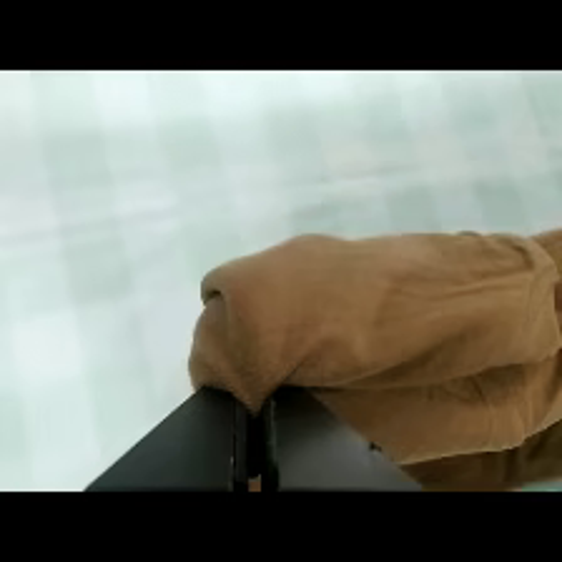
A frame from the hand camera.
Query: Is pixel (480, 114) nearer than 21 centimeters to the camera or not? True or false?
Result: false
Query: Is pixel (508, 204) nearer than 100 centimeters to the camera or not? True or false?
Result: true
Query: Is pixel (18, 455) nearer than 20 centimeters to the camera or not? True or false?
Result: false
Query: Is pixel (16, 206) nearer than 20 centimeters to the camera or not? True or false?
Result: false
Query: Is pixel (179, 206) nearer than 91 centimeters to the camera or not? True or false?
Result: true
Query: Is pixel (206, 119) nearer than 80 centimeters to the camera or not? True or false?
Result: true
